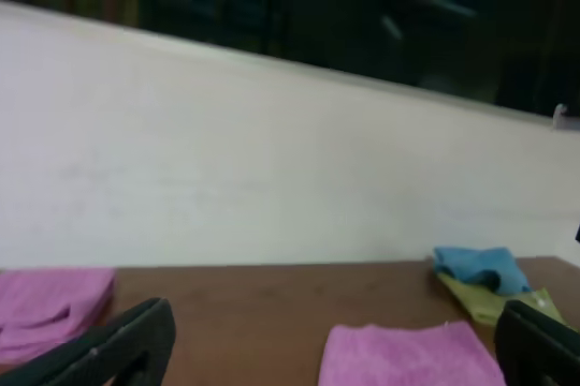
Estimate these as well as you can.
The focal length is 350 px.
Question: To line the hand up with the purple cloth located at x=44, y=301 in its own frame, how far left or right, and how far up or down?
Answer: The gripper should go 32 centimeters to the left and 21 centimeters down.

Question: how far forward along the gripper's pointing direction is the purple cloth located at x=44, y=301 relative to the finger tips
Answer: About 22 centimeters.

